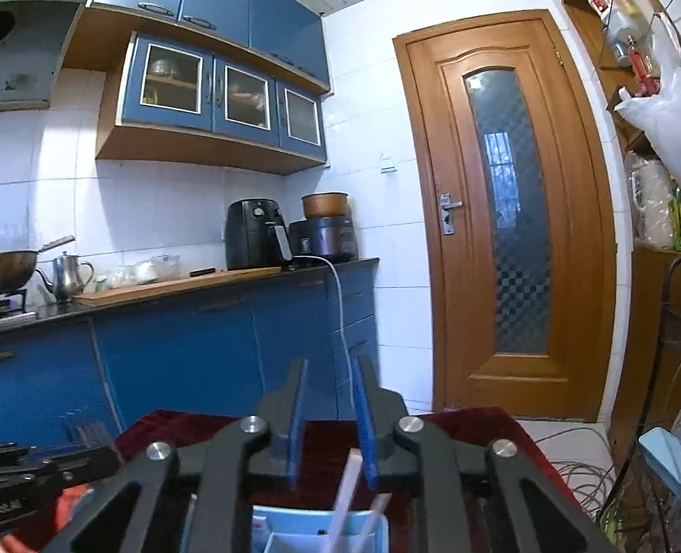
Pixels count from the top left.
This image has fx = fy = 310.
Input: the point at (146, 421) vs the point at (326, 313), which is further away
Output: the point at (326, 313)
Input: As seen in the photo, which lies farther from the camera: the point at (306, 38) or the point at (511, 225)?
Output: the point at (306, 38)
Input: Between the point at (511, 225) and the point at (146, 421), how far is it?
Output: 1.4 meters
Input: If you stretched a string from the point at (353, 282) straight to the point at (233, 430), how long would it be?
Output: 1.3 meters
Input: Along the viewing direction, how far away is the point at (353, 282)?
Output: 1.4 meters
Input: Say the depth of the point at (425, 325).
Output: 1.4 meters
